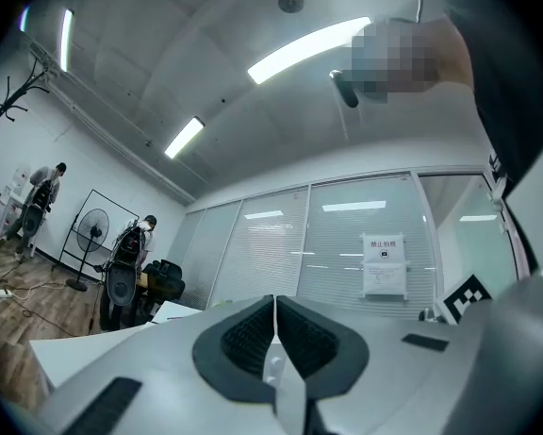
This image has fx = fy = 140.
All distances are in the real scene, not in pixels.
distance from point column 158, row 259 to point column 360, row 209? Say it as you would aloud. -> Four hundred fifty-two centimetres.
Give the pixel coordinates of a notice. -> column 384, row 268
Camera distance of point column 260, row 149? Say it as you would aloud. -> Two hundred ninety-eight centimetres.
